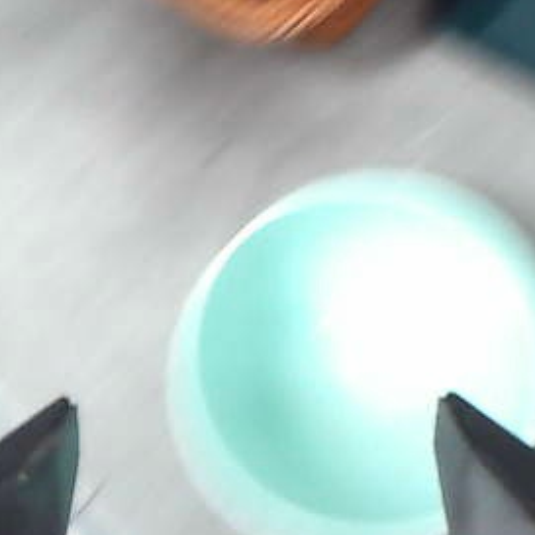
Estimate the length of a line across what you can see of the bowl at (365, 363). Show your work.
Actual size ≈ 15.5 cm
Edges: (215, 510), (507, 218)
Size in pixels = √((507 - 215)² + (510 - 218)²) = 413 px
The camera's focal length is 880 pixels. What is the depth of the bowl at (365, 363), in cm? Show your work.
Distance = focal length · actual size / size in pixels = 880 · 15.5 / 413 = 33.0 cm
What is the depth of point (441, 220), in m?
0.33
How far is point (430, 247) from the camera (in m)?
0.34
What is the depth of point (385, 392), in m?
0.33
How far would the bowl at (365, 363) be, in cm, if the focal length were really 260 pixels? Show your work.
Distance = focal length · actual size / size in pixels = 260 · 15.5 / 413 = 9.8 cm
